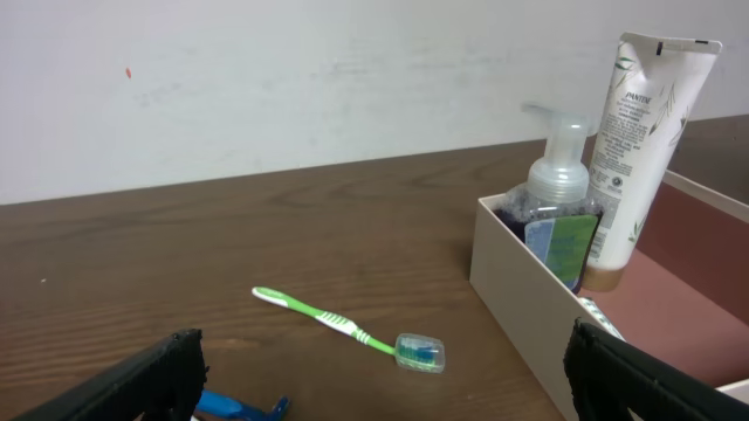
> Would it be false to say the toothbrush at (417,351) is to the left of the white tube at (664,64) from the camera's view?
no
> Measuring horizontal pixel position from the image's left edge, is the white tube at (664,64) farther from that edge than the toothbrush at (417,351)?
yes
